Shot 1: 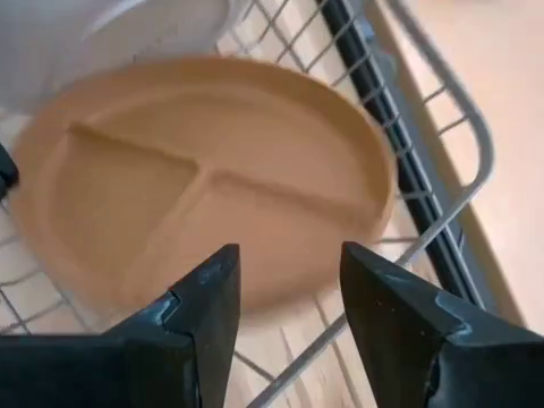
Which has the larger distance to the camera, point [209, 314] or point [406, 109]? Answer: Point [406, 109].
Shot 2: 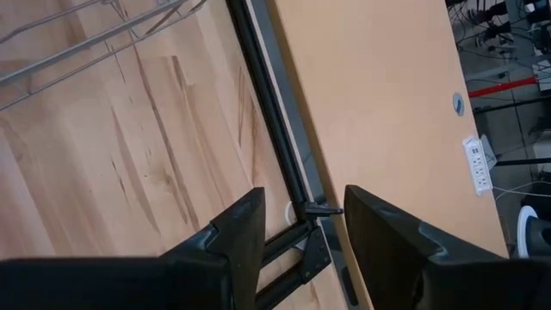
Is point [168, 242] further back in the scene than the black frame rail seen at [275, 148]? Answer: No.
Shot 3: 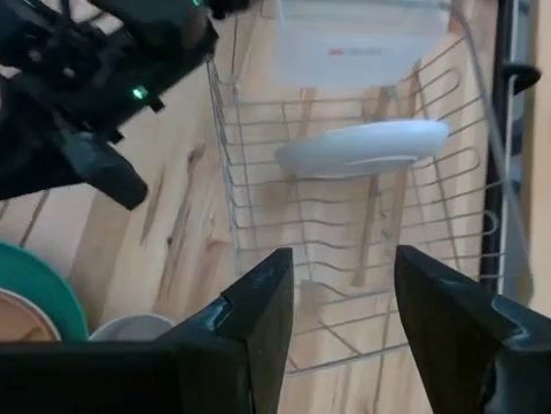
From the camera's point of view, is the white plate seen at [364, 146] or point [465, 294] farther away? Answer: The white plate seen at [364, 146].
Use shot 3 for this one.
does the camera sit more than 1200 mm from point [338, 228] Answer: No.
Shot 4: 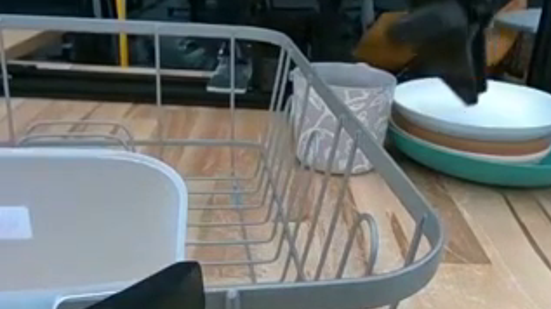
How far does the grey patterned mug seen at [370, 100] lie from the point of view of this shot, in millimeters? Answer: 533 mm.
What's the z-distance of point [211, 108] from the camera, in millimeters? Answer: 750 mm.
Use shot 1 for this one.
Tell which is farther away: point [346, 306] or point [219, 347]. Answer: Point [346, 306].
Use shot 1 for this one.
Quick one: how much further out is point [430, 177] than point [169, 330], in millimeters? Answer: 374 mm.
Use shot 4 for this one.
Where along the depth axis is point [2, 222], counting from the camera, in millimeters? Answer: 178 mm.
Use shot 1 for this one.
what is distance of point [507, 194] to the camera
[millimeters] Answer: 482 mm.
